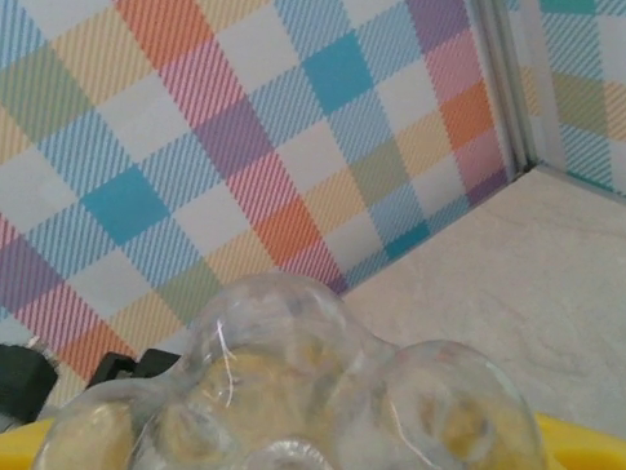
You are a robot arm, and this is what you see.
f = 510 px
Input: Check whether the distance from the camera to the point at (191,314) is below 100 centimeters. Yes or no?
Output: yes
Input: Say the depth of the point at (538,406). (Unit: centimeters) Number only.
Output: 55.5
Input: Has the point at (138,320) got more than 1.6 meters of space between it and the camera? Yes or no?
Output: no
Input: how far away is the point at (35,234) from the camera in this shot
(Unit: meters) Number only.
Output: 0.647
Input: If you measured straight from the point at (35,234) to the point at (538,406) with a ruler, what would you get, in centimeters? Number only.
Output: 64.2
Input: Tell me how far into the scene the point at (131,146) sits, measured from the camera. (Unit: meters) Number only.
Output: 0.649
